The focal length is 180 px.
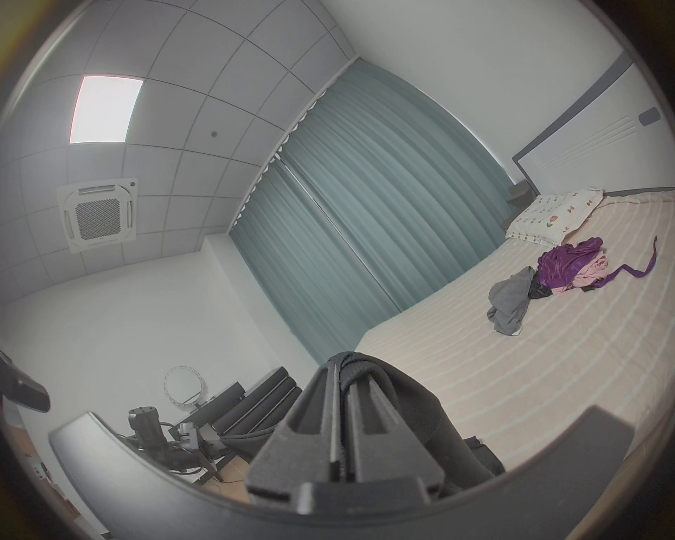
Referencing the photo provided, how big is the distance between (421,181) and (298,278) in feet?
6.240

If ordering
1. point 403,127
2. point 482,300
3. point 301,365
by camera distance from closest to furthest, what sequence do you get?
point 482,300, point 403,127, point 301,365

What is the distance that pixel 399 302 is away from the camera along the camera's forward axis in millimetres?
1924

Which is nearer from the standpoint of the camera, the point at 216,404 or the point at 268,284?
the point at 216,404

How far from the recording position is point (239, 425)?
146.8 centimetres

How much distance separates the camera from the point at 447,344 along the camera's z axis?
2.294 ft

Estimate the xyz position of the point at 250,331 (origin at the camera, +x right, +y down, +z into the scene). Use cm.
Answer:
(-129.0, 90.9, 248.1)

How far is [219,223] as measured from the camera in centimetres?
261.9

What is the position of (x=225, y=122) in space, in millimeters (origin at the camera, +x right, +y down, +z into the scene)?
(-1159, -1525, 1370)

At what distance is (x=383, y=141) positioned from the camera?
1592 mm

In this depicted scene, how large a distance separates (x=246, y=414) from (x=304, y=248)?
2.148 m

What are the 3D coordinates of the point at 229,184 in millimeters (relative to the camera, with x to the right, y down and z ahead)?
(-1478, -1177, 2134)

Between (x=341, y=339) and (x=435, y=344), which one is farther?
(x=341, y=339)

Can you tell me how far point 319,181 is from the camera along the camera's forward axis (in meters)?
2.003

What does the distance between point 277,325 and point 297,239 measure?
1343 millimetres

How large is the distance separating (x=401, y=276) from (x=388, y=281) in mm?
157

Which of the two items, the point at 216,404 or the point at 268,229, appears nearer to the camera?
the point at 216,404

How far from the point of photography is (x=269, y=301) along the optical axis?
9.164 feet

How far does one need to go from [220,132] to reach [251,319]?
7.826ft

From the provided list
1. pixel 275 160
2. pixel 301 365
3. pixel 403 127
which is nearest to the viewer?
pixel 403 127

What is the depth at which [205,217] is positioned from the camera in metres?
2.292

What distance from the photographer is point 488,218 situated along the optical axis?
135.6 centimetres

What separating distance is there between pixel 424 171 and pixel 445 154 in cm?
26.6
